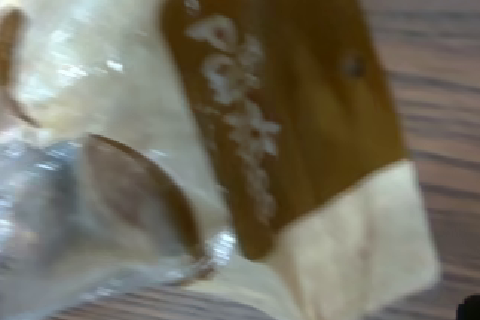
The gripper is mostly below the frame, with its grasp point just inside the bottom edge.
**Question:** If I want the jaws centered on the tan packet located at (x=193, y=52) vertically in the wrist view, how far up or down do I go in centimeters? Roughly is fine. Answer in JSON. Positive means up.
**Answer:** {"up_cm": 4}

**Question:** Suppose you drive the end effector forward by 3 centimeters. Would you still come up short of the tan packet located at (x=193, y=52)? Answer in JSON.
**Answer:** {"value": true}

